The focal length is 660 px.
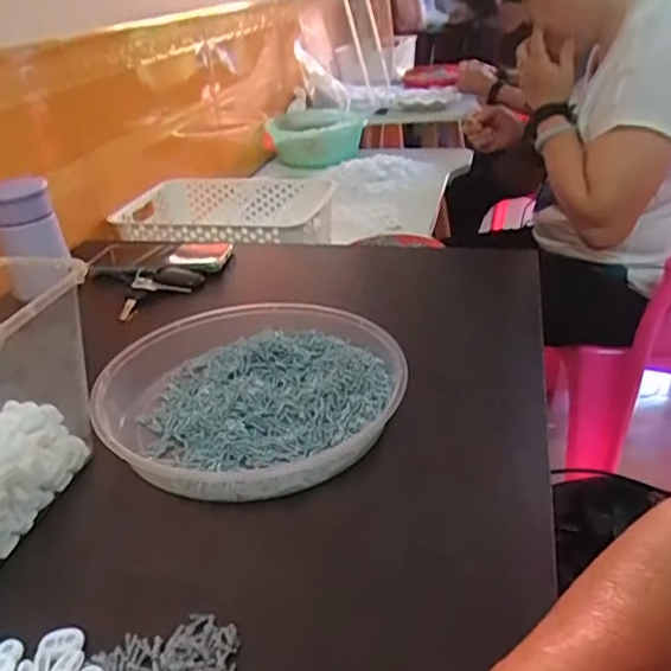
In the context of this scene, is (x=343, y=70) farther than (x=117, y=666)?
Yes

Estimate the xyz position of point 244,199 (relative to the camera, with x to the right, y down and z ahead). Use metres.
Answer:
(-0.153, -0.229, 1.117)

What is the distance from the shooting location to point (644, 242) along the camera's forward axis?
45.37 inches

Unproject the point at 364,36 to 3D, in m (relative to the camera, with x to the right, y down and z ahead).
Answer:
(0.099, -1.025, 2.269)

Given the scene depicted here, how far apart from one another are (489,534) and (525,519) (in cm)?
2.4

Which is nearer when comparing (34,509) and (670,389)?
(34,509)

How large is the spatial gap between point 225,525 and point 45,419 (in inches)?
6.37

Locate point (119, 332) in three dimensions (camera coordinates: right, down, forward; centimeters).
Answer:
(-22.8, -0.3, 69.9)

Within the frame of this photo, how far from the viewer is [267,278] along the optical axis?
818 mm

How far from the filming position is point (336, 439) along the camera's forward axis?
0.469 m

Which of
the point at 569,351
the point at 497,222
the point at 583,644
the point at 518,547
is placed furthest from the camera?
the point at 497,222

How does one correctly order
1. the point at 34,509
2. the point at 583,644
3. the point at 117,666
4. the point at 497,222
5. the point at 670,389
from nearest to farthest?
the point at 583,644, the point at 117,666, the point at 34,509, the point at 670,389, the point at 497,222

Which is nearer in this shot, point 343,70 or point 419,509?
point 419,509

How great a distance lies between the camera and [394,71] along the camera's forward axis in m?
2.190

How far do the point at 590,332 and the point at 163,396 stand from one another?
88.8 centimetres

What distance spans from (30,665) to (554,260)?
1.066m

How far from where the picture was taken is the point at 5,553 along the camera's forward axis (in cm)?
40.5

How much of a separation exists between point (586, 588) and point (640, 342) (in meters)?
0.966

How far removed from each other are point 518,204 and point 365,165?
732 mm

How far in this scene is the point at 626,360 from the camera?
3.917 ft

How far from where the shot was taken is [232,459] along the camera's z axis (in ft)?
1.545

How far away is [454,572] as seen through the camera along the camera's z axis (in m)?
0.395

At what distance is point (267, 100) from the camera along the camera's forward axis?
1961 mm
